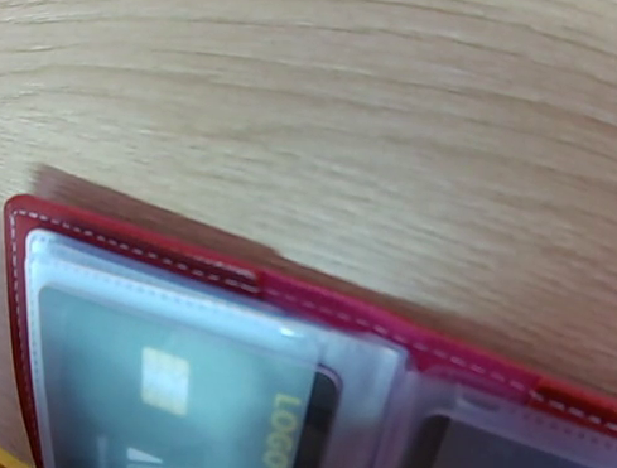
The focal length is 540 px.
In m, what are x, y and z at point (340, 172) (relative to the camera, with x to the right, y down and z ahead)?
(0.004, -0.009, 0.074)

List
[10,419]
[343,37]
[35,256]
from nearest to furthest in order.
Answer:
[343,37]
[35,256]
[10,419]

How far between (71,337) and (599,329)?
0.089m

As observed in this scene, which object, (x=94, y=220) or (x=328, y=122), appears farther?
(x=94, y=220)

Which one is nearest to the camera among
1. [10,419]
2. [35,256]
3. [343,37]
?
[343,37]

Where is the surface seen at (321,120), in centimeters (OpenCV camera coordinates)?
(0.2, -1.6, 7.4)

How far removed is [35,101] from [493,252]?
0.297 feet

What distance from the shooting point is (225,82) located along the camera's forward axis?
7.8 cm

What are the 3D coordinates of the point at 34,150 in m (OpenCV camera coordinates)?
(-0.057, -0.019, 0.099)

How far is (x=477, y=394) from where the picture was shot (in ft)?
0.231

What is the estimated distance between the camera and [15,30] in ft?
0.314

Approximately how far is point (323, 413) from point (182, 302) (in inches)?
1.10

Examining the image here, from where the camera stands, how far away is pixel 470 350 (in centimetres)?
7.0

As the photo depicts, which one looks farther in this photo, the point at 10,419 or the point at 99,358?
the point at 10,419

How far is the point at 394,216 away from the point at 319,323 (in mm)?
19

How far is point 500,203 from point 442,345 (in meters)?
0.021

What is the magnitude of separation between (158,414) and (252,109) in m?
0.054

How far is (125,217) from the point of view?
0.092 meters

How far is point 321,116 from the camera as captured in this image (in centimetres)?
7.4

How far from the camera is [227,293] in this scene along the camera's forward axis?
8.2cm

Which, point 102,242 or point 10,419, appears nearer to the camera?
point 102,242

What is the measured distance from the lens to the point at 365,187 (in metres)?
0.073

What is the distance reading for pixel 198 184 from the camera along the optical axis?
8.4 centimetres
